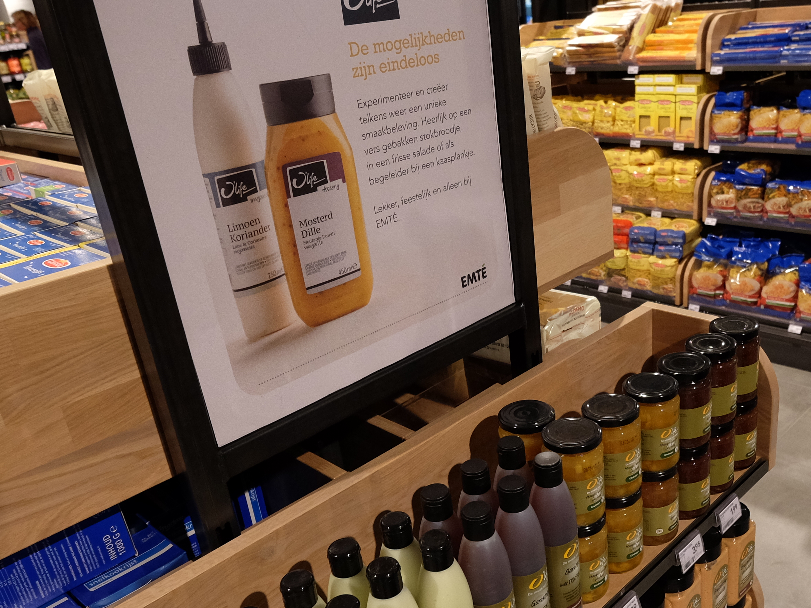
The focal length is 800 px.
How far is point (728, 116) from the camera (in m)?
3.178
